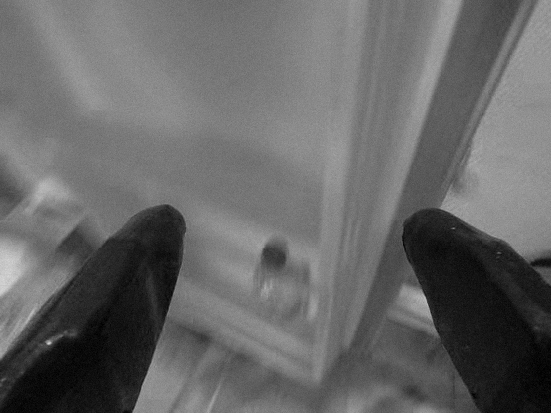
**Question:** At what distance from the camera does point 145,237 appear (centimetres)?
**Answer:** approximately 7.8 centimetres

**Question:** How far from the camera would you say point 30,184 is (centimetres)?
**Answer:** approximately 81.3 centimetres

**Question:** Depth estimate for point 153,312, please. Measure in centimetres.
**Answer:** approximately 7.6 centimetres

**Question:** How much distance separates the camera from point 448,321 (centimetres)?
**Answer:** approximately 8.0 centimetres

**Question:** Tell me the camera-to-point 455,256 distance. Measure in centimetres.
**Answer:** approximately 7.8 centimetres

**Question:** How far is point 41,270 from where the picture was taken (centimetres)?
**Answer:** approximately 99.2 centimetres

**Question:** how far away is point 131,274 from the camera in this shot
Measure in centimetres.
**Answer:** approximately 6.7 centimetres

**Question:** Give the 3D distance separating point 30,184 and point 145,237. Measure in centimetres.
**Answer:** approximately 91.4 centimetres

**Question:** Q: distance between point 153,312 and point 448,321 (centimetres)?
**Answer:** approximately 6.6 centimetres

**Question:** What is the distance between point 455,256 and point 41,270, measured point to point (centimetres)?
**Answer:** approximately 116.8 centimetres

